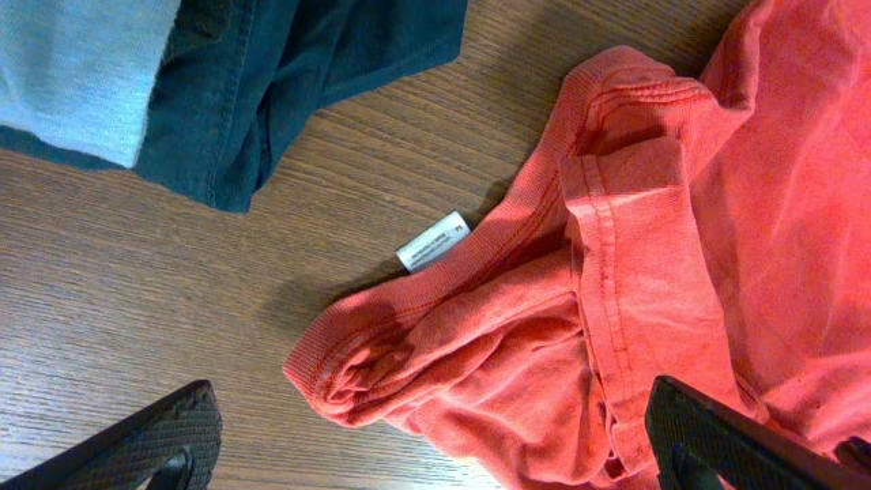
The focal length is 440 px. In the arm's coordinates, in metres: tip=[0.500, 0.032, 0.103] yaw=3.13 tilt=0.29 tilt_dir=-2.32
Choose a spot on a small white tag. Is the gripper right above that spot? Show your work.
Small white tag: pixel (437, 240)
Going straight down, the gripper lands at: (388, 263)
Gap right in the image ~ 0.022 m
Gap up in the image ~ 0.010 m
Image right, in the arm's axes = (cos(yaw), sin(yaw)) = (cos(3.13), sin(3.13)) = (-1.000, 0.012)
Image up, in the arm's axes = (-sin(yaw), cos(yaw)) = (-0.012, -1.000)
Move = gap right * image right + gap up * image up = 0.022 * (-1.000, 0.012) + 0.010 * (-0.012, -1.000) = (-0.022, -0.010) m
Goal = tip + move = (0.500, 0.032) + (-0.022, -0.010) = (0.478, 0.022) m
Length of the move = sqrt((-0.022)**2 + (-0.010)**2) = 0.024 m
Lined up (within 0.02 m)? 0.024 >= 0.02, so no
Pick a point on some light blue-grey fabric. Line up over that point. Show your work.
Light blue-grey fabric: pixel (83, 46)
Going straight down, the gripper lands at: (388, 263)
Gap right in the image ~ -0.074 m
Gap up in the image ~ 0.075 m
Image right, in the arm's axes = (cos(yaw), sin(yaw)) = (cos(3.13), sin(3.13)) = (-1.000, 0.012)
Image up, in the arm's axes = (-sin(yaw), cos(yaw)) = (-0.012, -1.000)
Move = gap right * image right + gap up * image up = -0.074 * (-1.000, 0.012) + 0.075 * (-0.012, -1.000) = (0.073, -0.076) m
Goal = tip + move = (0.500, 0.032) + (0.073, -0.076) = (0.573, -0.044) m
Length of the move = sqrt(0.073**2 + (-0.076)**2) = 0.105 m
Lined up to begin with (within 0.02 m)? 0.105 >= 0.02, so no
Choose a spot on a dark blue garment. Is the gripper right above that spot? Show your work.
Dark blue garment: pixel (267, 59)
Going straight down, the gripper lands at: (388, 263)
Gap right in the image ~ -0.040 m
Gap up in the image ~ 0.080 m
Image right, in the arm's axes = (cos(yaw), sin(yaw)) = (cos(3.13), sin(3.13)) = (-1.000, 0.012)
Image up, in the arm's axes = (-sin(yaw), cos(yaw)) = (-0.012, -1.000)
Move = gap right * image right + gap up * image up = -0.040 * (-1.000, 0.012) + 0.080 * (-0.012, -1.000) = (0.039, -0.080) m
Goal = tip + move = (0.500, 0.032) + (0.039, -0.080) = (0.539, -0.048) m
Length of the move = sqrt(0.039**2 + (-0.080)**2) = 0.089 m
Lined up (within 0.02 m)? 0.089 >= 0.02, so no
